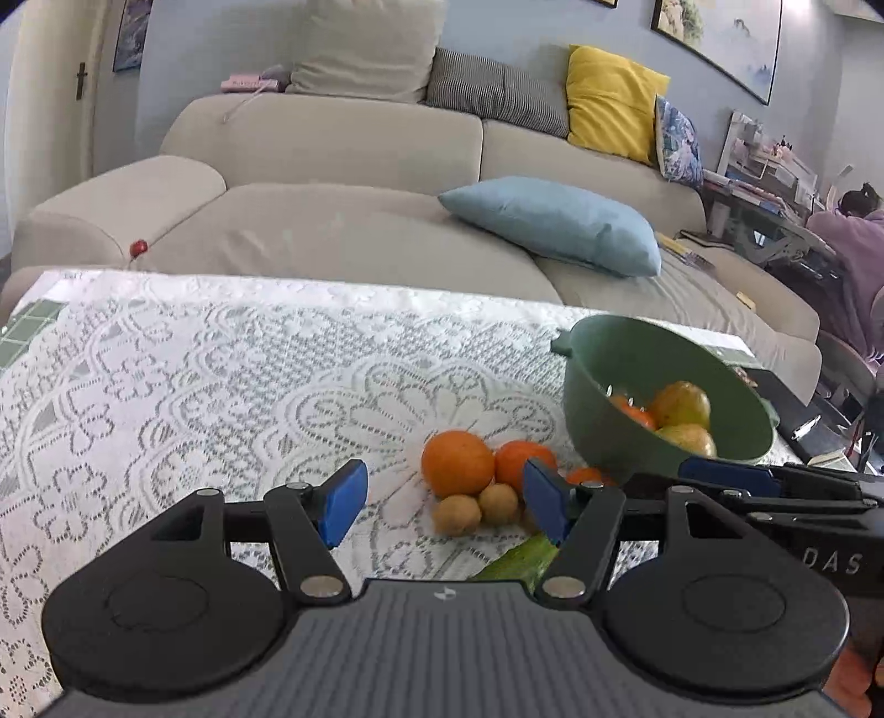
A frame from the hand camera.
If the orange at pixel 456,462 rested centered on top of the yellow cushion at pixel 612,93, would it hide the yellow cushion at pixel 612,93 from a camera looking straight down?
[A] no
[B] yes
A
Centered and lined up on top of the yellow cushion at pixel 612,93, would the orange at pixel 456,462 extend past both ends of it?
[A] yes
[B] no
B
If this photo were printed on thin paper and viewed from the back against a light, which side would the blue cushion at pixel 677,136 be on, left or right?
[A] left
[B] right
A
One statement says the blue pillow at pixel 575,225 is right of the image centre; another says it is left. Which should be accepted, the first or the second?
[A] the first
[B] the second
A
